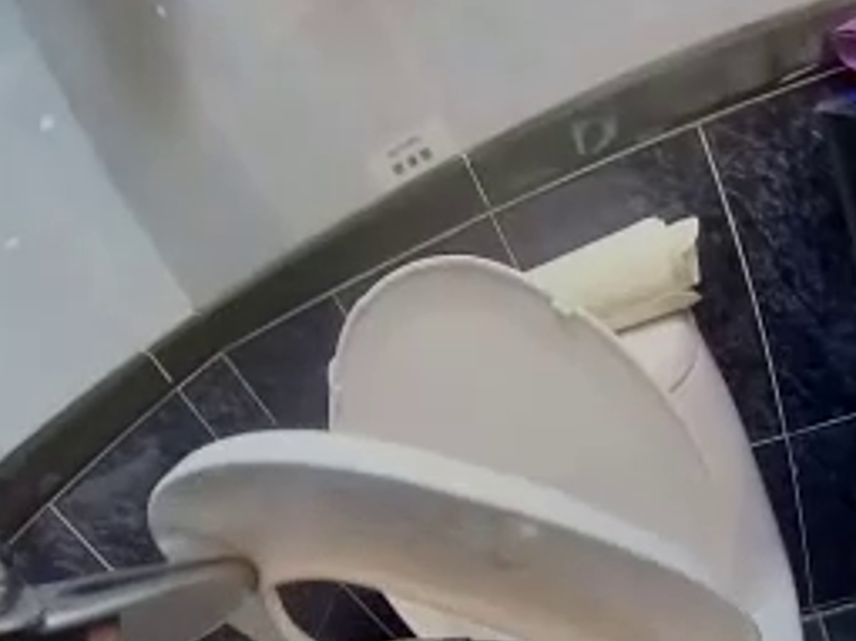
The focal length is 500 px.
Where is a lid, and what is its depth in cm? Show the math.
Location: (458, 360)
Opposite edges: (347, 319), (703, 459)
Apparent span = √((703 - 347)² + (459 - 319)²) = 383 px
True span ≈ 30.8 cm
Distance from the camera = focal length · true span / apparent span = 500 · 30.8 / 383 = 40.2 cm
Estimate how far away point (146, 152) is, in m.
0.56
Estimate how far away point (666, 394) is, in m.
0.35
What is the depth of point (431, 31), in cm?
44.0
